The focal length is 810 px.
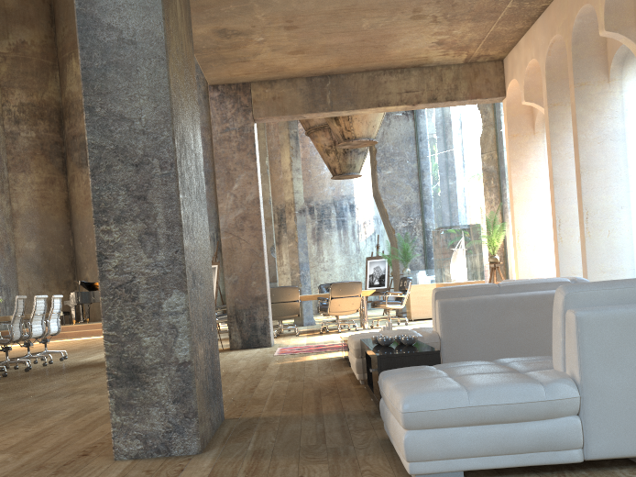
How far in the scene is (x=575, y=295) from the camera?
10.5 ft

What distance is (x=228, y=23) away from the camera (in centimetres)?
931

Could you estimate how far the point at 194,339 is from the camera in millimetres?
4106

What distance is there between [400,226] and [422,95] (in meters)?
6.61

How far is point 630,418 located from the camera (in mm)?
3051

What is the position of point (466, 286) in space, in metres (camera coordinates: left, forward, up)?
(-1.20, 6.51, -0.39)

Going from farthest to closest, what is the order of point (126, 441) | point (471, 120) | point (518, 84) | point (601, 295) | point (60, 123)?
point (471, 120) → point (60, 123) → point (518, 84) → point (126, 441) → point (601, 295)

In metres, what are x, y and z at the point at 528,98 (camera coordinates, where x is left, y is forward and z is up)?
(-2.78, 10.98, 1.83)

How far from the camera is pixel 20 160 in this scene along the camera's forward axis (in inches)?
1012

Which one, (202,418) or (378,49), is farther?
(378,49)

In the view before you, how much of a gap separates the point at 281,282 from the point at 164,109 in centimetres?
2142

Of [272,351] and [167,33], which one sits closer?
[167,33]

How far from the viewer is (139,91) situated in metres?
4.08

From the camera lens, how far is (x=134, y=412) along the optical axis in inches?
156

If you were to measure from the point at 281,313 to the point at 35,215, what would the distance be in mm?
14768

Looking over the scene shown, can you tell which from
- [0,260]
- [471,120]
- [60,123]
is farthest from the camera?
[471,120]

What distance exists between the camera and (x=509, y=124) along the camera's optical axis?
11934 millimetres

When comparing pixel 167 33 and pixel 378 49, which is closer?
pixel 167 33

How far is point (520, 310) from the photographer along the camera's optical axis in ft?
20.8

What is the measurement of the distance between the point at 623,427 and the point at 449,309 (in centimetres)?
331

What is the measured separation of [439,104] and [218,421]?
8163 mm

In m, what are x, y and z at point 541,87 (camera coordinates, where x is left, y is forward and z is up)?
(-2.94, 10.98, 1.97)

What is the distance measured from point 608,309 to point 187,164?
2.36 metres
